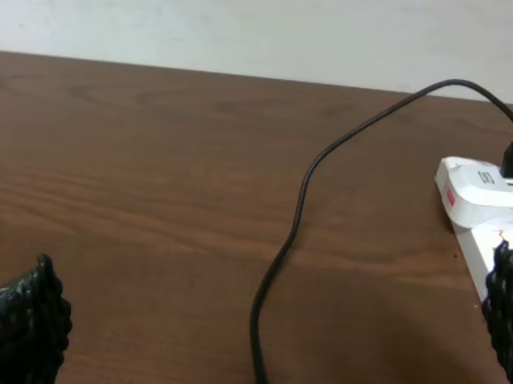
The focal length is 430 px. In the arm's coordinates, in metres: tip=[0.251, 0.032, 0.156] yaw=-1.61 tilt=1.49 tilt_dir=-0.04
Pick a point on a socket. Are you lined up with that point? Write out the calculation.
Socket: at (492, 207)
Spot straight below the gripper: below the picture
Error right in the picture ~ 0.171 m
Error up in the picture ~ 0.189 m
Picture right, in the arm's axes = (cos(yaw), sin(yaw)) = (cos(-1.61), sin(-1.61)) = (-0.039, -0.999)
Picture up, in the arm's axes = (-sin(yaw), cos(yaw)) = (0.999, -0.039)
Move = error right * picture right + error up * picture up = 0.171 * (-0.039, -0.999) + 0.189 * (0.999, -0.039) = (0.182, -0.178) m
Goal = tip + move = (0.251, 0.032) + (0.182, -0.178) = (0.433, -0.146) m
Length of the move = sqrt(0.182**2 + (-0.178)**2) = 0.255 m
Lined up (within 0.02 m)? 0.255 >= 0.02, so no
